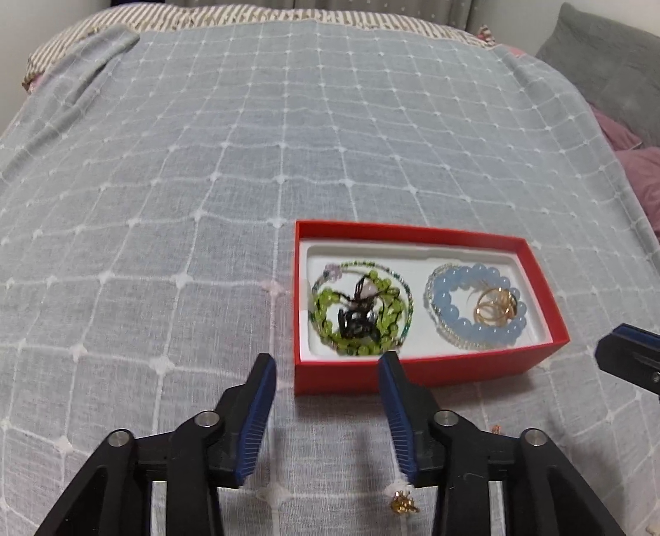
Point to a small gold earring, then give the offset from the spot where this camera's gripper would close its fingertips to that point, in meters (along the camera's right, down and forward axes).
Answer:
[404, 504], offset (0.043, 0.096, 0.003)

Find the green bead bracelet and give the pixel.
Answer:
[361, 307]

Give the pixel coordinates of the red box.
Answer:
[413,373]

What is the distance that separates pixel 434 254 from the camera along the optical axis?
0.204m

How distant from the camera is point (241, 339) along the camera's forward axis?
0.191m

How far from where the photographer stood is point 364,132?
1.337 feet

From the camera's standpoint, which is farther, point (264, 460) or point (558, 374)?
point (558, 374)

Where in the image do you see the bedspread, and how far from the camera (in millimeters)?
[206, 173], 301 millimeters

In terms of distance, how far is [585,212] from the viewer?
37.0 centimetres

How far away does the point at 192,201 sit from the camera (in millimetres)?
269

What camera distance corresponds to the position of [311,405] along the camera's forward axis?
6.78 inches

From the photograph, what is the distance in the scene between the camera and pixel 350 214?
0.917 feet

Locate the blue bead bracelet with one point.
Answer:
[474,305]

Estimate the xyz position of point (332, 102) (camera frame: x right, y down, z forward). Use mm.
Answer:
(3, -311, 478)

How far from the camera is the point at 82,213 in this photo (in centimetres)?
24.7

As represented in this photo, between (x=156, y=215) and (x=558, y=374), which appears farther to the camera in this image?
(x=156, y=215)

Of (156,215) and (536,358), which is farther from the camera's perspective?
(156,215)

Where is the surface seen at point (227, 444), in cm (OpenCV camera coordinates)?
(-2.7, 4.4, 6.7)

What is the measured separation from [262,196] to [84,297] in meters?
0.192

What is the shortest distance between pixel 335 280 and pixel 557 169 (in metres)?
0.562

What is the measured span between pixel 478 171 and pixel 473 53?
1.716 ft

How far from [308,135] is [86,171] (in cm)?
31.7
